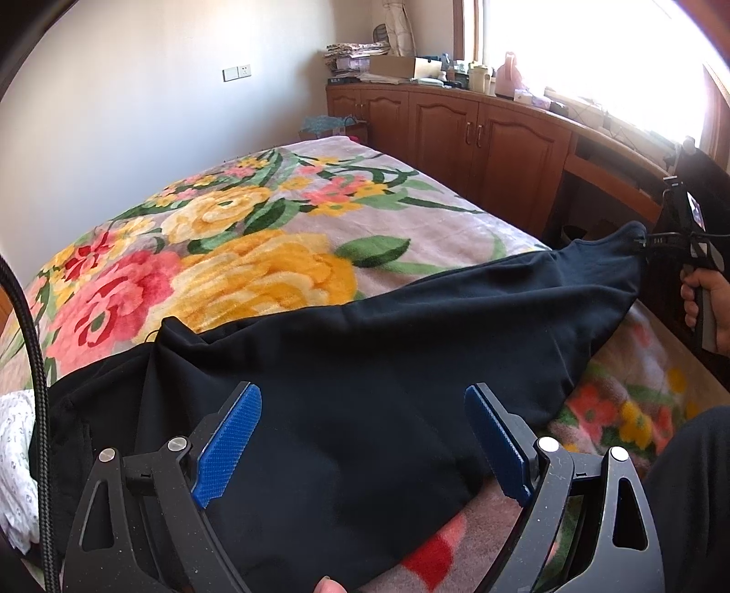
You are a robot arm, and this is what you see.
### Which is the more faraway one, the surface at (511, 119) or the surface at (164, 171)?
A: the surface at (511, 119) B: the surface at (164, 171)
B

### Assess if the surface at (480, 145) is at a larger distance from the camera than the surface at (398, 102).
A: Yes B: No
B

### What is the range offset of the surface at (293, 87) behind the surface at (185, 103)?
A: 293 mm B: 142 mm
A

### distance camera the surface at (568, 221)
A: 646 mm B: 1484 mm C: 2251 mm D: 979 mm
D

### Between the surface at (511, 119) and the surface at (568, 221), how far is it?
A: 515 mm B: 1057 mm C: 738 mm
A

